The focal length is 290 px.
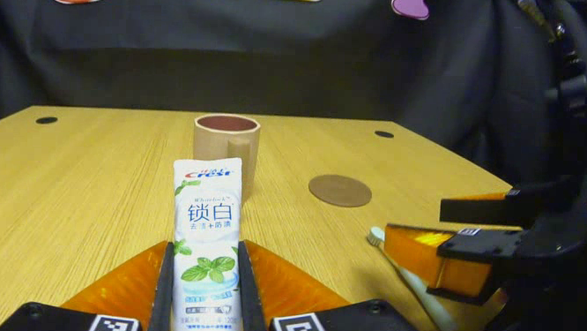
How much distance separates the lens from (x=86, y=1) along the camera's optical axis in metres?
0.444

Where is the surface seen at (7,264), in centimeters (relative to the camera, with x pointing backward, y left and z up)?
(-13.2, 22.6, -11.3)

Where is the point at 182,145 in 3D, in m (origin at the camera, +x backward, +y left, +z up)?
(-0.452, 0.189, 0.038)

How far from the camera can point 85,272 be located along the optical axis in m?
0.171

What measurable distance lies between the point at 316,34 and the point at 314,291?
0.695m

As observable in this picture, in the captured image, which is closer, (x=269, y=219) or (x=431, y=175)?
(x=269, y=219)

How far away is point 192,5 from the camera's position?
541mm

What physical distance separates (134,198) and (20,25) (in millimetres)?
698

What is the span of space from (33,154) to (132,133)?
19.8 cm

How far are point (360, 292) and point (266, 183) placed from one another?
211 millimetres

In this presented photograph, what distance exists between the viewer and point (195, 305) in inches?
4.05

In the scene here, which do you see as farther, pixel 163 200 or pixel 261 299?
pixel 163 200

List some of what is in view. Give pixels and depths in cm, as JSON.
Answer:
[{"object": "cup", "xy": [226, 136], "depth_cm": 29.2}, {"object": "toothpaste", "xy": [205, 248], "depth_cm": 12.1}]

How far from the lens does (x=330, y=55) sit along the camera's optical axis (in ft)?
2.284

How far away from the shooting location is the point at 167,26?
54.5 cm

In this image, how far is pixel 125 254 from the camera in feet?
0.675

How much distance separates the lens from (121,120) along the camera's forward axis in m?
0.528

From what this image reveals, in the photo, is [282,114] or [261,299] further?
[282,114]
